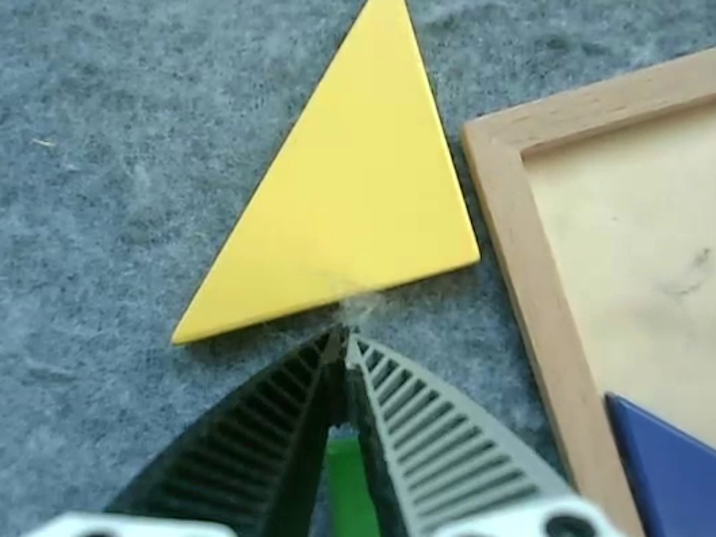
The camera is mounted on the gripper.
The direct distance between the yellow triangle at (347, 188) and the tray at (535, 283) works out to 0.044 m.
The estimated depth of the tray at (535, 283) from the camera is 0.127 m.
The distance from the point at (699, 12) to the point at (662, 165) is 0.037 m.
The point at (156, 419) lies at a distance from the point at (562, 522) of about 0.094 m.
Along the camera's viewing axis, the yellow triangle at (347, 188) is 0.129 m out.
distance from the point at (567, 399) to the point at (653, 53) is roughly 0.079 m
